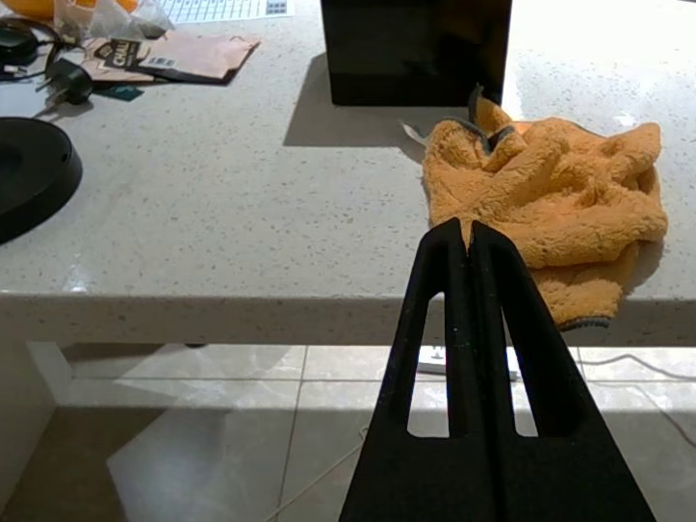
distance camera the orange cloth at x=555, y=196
36.6 cm

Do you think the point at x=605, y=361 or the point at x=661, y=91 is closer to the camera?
the point at x=661, y=91

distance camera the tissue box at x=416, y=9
43.9 cm

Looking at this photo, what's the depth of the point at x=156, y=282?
35.6 cm

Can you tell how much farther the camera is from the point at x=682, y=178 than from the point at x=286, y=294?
5.6 cm

